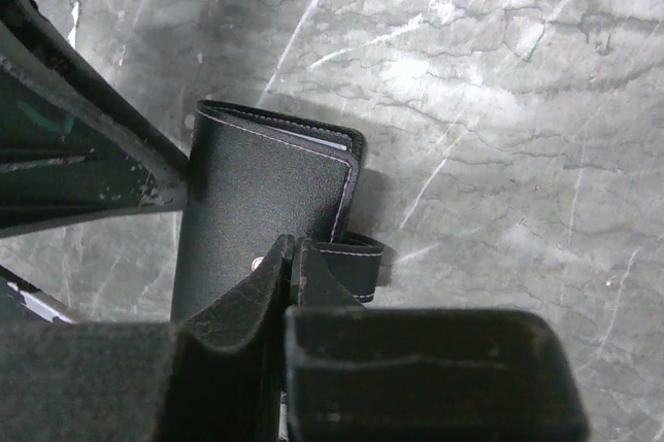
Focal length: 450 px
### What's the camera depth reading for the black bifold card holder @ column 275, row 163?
Approximately 16.1 centimetres

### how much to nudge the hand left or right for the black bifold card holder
Left 0.9 centimetres

